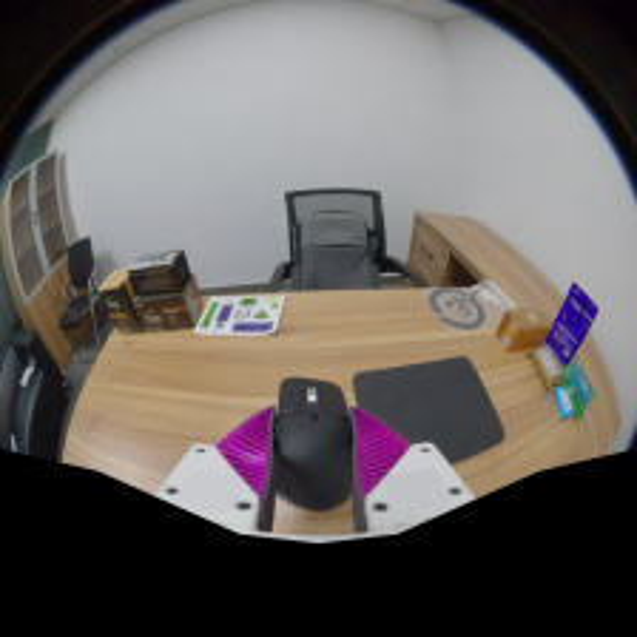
Prompt: Guess how far pixel (x=186, y=214) is from the lens. (Unit: cm)
Response: Roughly 144.9 cm.

Prompt: Roughly how far is pixel (x=388, y=391) from pixel (x=479, y=456) in the actual scene (cm)?
Response: Roughly 20.7 cm.

Prompt: Could you check which is nearer to the camera, pixel (x=388, y=391) or pixel (x=422, y=160)?
Response: Pixel (x=388, y=391).

Prompt: How far away from the viewer does pixel (x=359, y=382) sit (cm)?
Response: Roughly 41.9 cm.

Prompt: Would you say pixel (x=311, y=274) sits under 50 cm away from the camera?
Response: No.

Prompt: does pixel (x=479, y=456) exceed 20 cm in distance from the camera
Response: Yes.

Prompt: Distance from pixel (x=359, y=382) to pixel (x=422, y=160) (cm)?
Response: Roughly 155.1 cm.

Prompt: Along the viewing direction, how far away is pixel (x=476, y=149) (cm)?
Response: Roughly 105.8 cm.

